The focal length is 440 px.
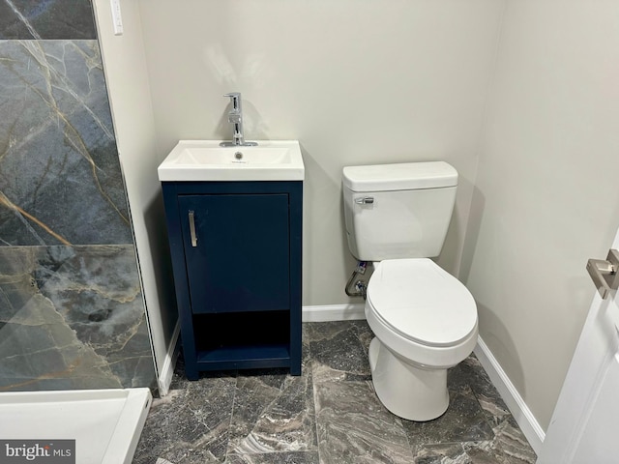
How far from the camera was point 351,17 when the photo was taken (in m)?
1.61

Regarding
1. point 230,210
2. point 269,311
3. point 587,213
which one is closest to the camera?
point 587,213

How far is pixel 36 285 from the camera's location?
58.0 inches

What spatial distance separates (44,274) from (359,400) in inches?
47.7

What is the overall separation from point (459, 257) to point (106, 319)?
1528mm

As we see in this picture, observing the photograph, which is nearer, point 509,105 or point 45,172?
point 45,172

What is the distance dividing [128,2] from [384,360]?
1.53 m

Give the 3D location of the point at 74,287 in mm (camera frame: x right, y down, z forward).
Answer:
(-782, 186, 1482)

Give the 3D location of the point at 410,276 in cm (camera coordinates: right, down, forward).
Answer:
(38, 17, 167)

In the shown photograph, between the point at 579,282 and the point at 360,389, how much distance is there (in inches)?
35.5

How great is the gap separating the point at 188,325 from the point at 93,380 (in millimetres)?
393

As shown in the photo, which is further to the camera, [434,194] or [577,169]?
[434,194]

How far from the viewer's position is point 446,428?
1.61 m

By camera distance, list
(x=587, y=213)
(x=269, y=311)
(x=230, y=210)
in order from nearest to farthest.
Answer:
(x=587, y=213) → (x=230, y=210) → (x=269, y=311)

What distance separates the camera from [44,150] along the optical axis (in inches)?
51.3

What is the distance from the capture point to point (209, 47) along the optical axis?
1630 mm

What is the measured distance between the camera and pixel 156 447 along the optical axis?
1.53m

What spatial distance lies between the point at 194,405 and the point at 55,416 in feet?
1.60

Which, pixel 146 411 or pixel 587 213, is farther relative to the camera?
pixel 146 411

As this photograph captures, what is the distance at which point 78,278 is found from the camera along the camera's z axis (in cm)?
147

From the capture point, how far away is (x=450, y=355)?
1385 millimetres

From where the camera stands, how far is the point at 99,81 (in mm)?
1236

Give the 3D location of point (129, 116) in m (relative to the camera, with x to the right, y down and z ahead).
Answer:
(-0.58, -0.37, 1.42)
